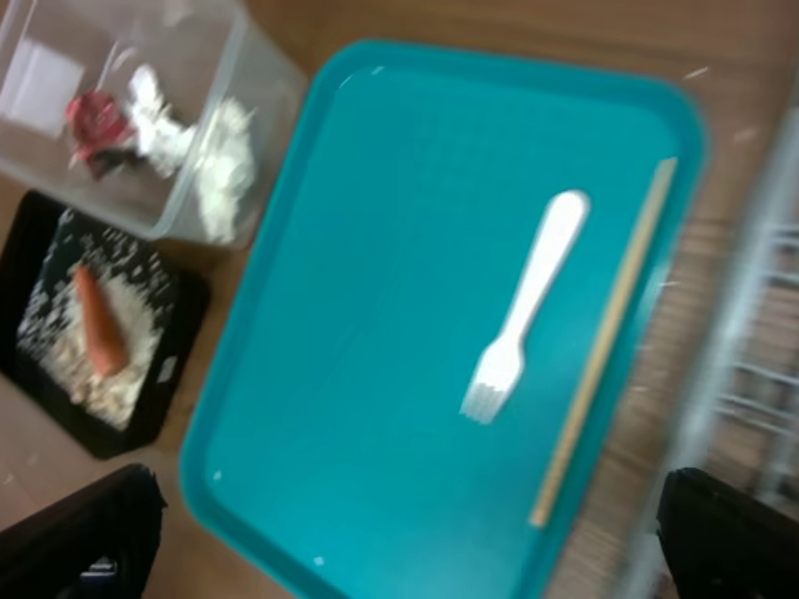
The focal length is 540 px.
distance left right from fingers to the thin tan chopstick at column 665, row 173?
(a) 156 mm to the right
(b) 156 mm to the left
(a) 156 mm to the right
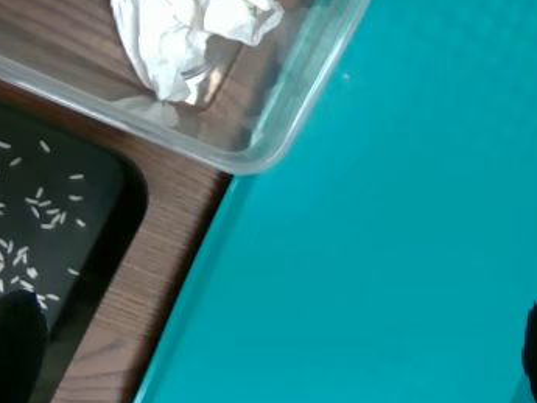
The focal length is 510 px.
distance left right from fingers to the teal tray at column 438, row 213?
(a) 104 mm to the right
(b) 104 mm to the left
(a) 104 mm to the right
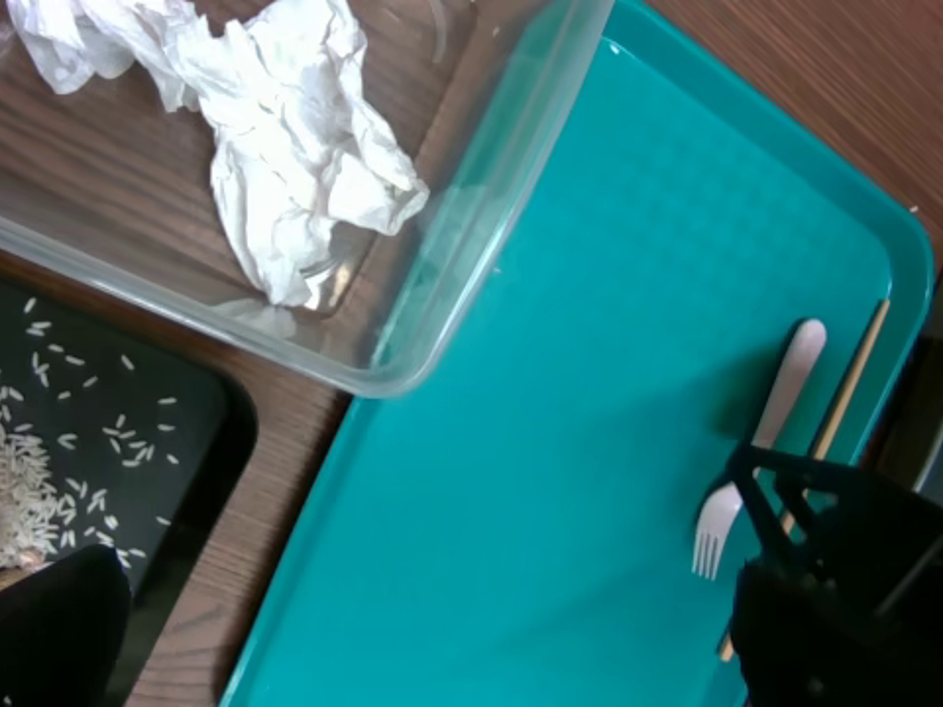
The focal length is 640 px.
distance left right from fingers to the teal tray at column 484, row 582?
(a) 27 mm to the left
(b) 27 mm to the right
(b) 27 mm to the right
